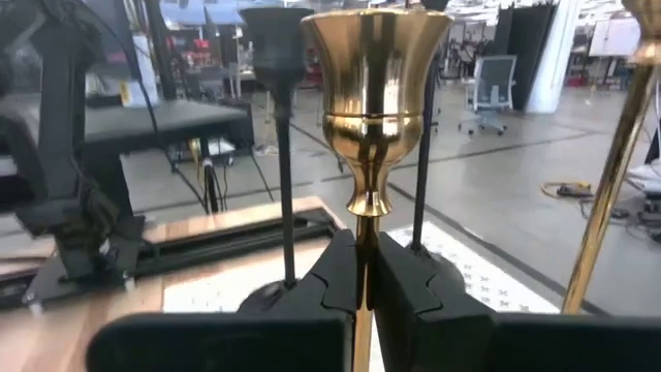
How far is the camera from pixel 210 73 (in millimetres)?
3975

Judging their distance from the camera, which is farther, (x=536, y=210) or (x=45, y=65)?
(x=536, y=210)

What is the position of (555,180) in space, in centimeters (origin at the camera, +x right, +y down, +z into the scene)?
(191.3, -7.1, 286.2)

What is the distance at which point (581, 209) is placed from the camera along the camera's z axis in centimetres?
238.2

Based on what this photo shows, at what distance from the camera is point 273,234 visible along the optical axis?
577 mm

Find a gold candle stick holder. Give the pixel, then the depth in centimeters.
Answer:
(369, 98), 8.0 centimeters

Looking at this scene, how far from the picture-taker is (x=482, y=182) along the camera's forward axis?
2892 millimetres

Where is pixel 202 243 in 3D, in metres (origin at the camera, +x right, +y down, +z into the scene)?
(-0.210, 0.090, 0.554)

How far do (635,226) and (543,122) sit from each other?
2601mm

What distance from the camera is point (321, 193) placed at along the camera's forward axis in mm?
2780

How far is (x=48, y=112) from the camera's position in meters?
0.413

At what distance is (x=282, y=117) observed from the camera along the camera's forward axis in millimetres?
161

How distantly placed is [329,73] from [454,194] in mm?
2770

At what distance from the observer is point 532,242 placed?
2026mm

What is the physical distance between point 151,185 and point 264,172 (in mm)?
1009

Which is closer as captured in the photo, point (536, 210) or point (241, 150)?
point (536, 210)

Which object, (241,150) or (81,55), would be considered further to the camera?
(241,150)

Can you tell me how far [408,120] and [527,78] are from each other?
17.283 feet
